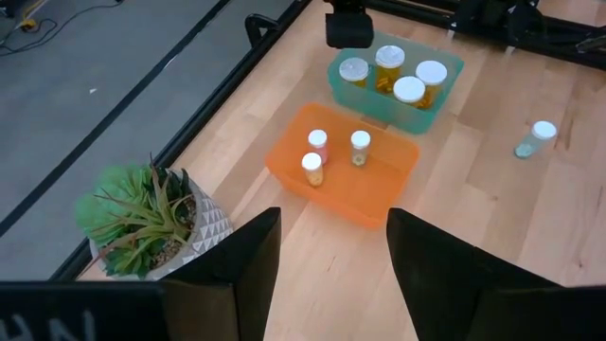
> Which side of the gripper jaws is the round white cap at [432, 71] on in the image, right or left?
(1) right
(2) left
1
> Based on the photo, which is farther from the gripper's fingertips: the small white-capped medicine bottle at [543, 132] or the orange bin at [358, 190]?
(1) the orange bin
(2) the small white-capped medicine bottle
2
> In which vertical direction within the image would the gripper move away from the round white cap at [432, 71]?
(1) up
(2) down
2
